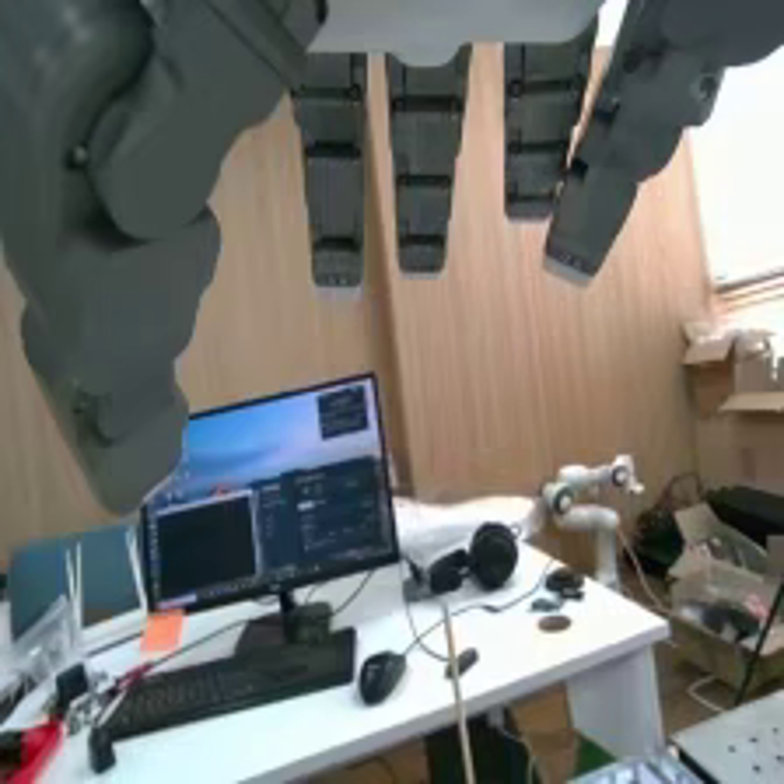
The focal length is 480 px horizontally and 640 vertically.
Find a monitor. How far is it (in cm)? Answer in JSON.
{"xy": [281, 495], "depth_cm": 105.9}
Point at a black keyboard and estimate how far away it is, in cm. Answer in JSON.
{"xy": [166, 701], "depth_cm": 85.0}
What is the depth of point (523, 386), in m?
2.823
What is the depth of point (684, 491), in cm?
307.7
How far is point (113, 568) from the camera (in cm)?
229.6
